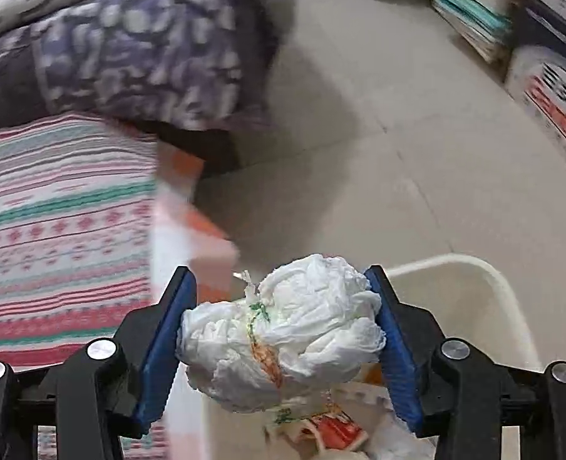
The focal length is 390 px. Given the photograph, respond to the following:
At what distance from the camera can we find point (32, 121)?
43.9 centimetres

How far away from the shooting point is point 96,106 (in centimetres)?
45.2

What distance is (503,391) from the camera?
0.223 feet

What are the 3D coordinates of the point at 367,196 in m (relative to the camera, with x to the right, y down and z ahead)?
(0.139, -0.054, 0.622)

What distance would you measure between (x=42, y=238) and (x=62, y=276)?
5.4 cm

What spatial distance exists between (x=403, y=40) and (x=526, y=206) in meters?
0.521

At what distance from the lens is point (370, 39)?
2.811ft

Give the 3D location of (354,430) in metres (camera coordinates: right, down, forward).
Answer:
(0.079, 0.228, 0.389)

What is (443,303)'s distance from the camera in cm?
28.0

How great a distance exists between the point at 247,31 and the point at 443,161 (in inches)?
15.77

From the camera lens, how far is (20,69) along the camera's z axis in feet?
1.319

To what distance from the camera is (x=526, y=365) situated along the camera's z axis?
213 millimetres

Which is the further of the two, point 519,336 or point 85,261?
point 85,261

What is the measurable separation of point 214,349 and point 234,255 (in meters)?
0.237

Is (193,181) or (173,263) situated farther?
(193,181)

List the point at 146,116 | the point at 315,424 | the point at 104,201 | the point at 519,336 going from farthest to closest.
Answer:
the point at 146,116 > the point at 315,424 > the point at 104,201 > the point at 519,336

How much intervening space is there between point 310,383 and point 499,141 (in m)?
0.712

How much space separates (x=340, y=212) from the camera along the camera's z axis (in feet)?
2.018

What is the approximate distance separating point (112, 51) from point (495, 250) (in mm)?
615

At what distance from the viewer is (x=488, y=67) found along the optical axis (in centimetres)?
75.3

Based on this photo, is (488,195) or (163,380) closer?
(163,380)

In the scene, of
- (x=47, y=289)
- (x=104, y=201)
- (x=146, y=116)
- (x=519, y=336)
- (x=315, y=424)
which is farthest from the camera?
(x=146, y=116)

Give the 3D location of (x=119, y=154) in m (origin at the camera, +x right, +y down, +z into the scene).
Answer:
(-0.176, -0.078, 0.382)
